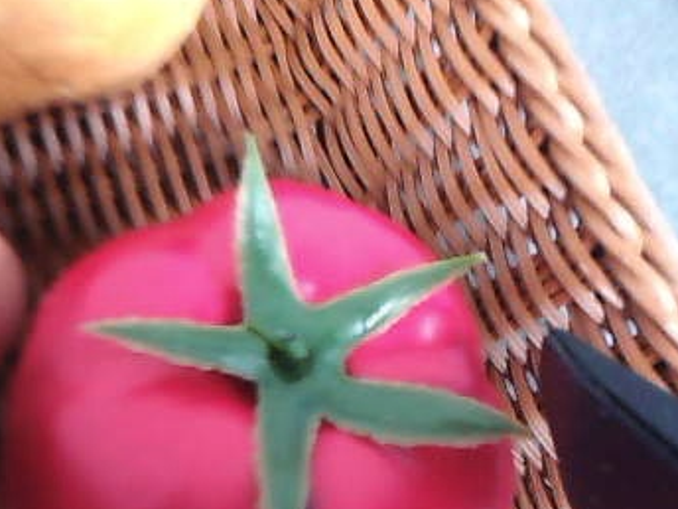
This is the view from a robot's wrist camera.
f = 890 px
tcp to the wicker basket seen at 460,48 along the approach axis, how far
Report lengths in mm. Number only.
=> 62
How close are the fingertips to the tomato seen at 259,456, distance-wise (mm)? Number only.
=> 14
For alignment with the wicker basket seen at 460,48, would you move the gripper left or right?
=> right
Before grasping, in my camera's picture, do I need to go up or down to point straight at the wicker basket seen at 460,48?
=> up
